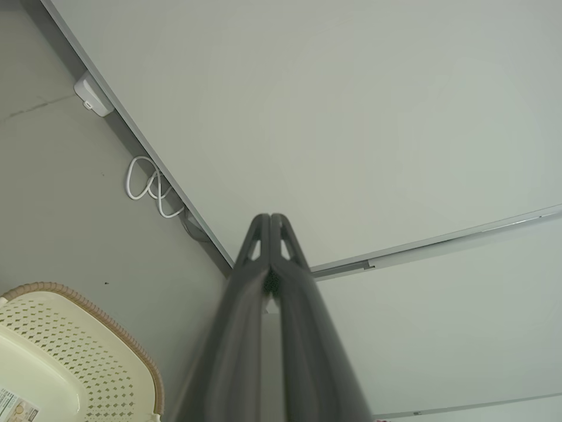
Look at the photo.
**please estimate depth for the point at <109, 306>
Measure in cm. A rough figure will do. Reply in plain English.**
The depth of the point at <109, 306> is 58cm.

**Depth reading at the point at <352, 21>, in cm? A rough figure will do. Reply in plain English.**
The distance from the camera to the point at <352, 21> is 54cm.

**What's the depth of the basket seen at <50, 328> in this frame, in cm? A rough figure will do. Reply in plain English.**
The range from the camera to the basket seen at <50, 328> is 40cm.

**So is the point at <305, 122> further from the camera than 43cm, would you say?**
yes

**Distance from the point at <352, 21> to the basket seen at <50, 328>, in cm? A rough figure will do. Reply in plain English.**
The distance from the basket seen at <50, 328> to the point at <352, 21> is 73cm.

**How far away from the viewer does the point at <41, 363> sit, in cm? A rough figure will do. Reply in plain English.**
The depth of the point at <41, 363> is 42cm.

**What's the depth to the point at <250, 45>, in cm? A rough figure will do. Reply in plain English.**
Looking through the camera, the point at <250, 45> is about 58cm away.

